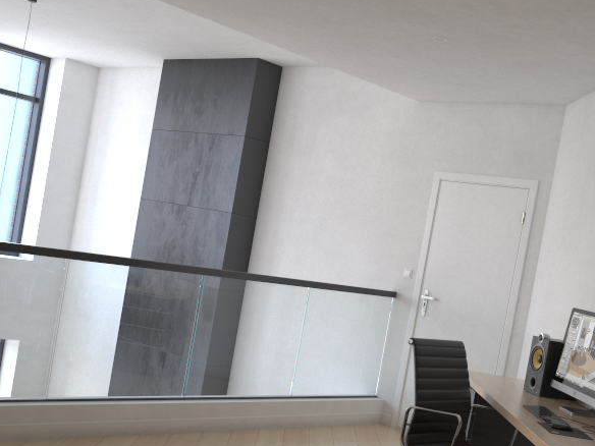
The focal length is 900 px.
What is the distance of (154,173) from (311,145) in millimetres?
1980

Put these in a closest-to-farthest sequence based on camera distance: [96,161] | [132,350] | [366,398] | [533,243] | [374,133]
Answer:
[132,350]
[533,243]
[366,398]
[374,133]
[96,161]

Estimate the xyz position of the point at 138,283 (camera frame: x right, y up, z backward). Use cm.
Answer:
(-100, -38, -573)

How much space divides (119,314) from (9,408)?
34.7 inches

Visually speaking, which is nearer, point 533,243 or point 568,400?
point 568,400

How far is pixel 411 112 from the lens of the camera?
25.0 feet

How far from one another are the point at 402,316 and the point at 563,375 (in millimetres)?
2625

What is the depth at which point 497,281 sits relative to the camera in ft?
22.3

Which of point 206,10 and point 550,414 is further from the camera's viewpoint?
point 206,10

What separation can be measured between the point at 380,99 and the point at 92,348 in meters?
3.57

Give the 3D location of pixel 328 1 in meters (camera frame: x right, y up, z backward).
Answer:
(0.17, 1.20, -5.01)

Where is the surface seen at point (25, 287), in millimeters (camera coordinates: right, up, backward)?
(-1531, -370, -5212)

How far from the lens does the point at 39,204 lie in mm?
10890

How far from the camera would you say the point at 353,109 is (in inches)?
319

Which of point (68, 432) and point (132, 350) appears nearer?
point (68, 432)

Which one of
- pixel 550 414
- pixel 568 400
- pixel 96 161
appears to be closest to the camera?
pixel 550 414

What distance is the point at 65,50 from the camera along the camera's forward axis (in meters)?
10.3

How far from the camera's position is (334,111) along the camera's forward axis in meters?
8.27

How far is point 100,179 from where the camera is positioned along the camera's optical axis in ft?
35.6

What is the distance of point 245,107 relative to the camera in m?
8.67

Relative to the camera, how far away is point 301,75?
28.4 feet

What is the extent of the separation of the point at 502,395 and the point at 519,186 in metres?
2.38

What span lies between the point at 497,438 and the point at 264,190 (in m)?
4.28
